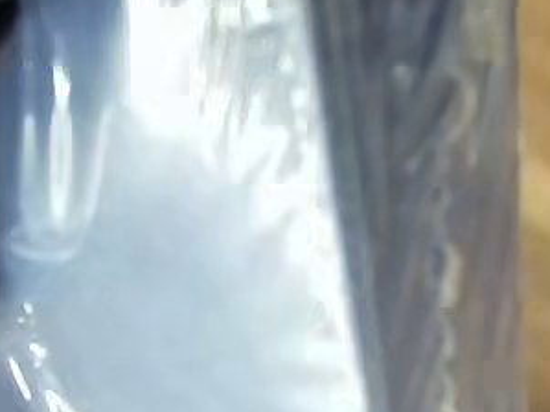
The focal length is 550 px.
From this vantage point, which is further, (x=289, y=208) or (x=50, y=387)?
(x=50, y=387)

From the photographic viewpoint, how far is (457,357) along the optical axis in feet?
0.224

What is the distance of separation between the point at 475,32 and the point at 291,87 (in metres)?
0.026

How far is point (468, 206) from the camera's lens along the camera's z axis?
0.217 feet

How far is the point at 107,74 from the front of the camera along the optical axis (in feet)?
0.194

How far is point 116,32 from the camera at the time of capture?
56 millimetres

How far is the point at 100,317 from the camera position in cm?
7.3

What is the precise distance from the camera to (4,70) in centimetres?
6.4

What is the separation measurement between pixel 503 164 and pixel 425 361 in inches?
1.05

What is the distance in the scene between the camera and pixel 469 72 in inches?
2.61

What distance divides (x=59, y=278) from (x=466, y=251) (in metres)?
0.052

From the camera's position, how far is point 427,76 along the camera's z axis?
0.062m

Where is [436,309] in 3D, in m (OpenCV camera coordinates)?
(0.018, 0.011, 0.063)

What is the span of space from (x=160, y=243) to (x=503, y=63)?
4.7 cm

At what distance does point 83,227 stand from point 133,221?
0.015m

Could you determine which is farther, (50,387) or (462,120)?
(50,387)

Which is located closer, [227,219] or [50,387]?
[227,219]

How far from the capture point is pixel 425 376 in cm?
6.3

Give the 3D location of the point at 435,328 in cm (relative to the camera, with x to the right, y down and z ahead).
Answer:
(1.7, 1.3, 6.3)

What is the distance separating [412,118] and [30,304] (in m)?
0.061

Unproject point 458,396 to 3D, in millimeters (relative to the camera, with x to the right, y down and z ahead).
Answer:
(22, 23, 70)
